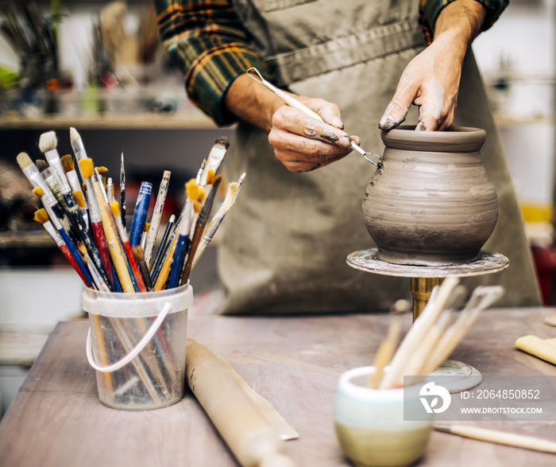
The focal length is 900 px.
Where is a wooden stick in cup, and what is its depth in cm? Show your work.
Location: (418, 331)
Endpoints: (383, 388), (453, 277)
Size in pixels = √((453 − 383)² + (388 − 277)²) = 131 px
Physical size ≈ 13.3 cm
Depth = focal length × physical size ÷ size in pixels = 900 × 13.3 ÷ 131 = 91.4 cm
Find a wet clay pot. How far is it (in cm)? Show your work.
Location: (431, 198)
Endpoints: (418, 265), (444, 131)
Size in pixels = √((444 − 418)² + (265 − 131)²) = 136 px
Physical size ≈ 16.5 cm
Depth = focal length × physical size ÷ size in pixels = 900 × 16.5 ÷ 136 = 109.2 cm
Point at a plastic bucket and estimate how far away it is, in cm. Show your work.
Location: (138, 346)
Endpoints: (137, 293), (140, 410)
Size in pixels = √((140 − 137)² + (410 − 293)²) = 117 px
Physical size ≈ 13.4 cm
Depth = focal length × physical size ÷ size in pixels = 900 × 13.4 ÷ 117 = 103.1 cm
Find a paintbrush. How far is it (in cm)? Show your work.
Location: (71, 200)
Endpoints: (44, 133), (112, 290)
Size in pixels = √((112 − 44)² + (290 − 133)²) = 171 px
Physical size ≈ 19.8 cm
Depth = focal length × physical size ÷ size in pixels = 900 × 19.8 ÷ 171 = 104.2 cm
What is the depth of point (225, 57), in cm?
142.1
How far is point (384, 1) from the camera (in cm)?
141.6
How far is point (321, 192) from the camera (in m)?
1.457
